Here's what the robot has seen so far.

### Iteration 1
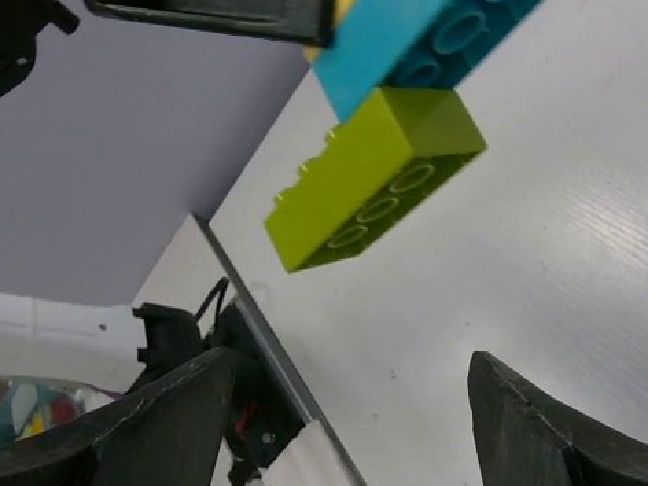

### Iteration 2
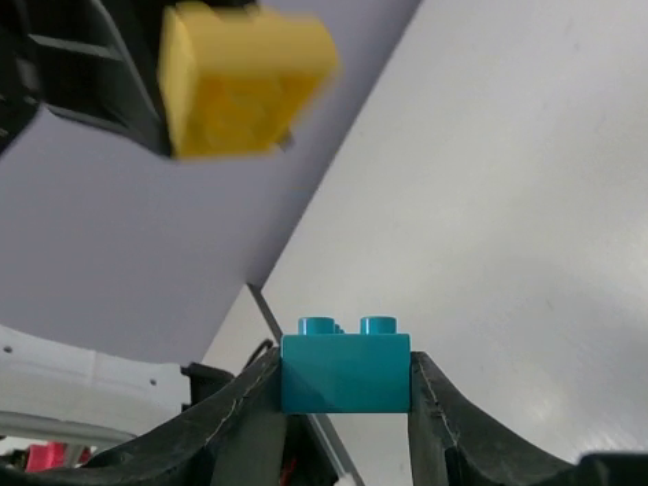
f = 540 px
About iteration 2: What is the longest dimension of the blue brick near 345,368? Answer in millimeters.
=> 31 mm.
